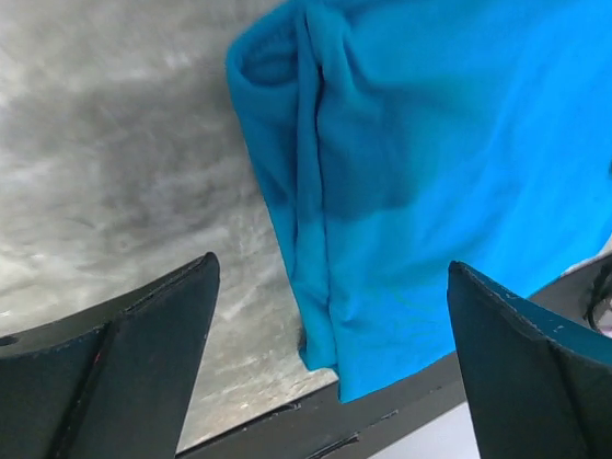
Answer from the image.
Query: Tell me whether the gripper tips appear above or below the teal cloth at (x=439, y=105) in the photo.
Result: below
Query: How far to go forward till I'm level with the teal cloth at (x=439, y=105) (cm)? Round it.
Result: 6 cm
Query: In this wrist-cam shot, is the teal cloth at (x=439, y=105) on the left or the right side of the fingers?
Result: right
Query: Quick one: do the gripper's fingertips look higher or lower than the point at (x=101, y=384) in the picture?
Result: higher
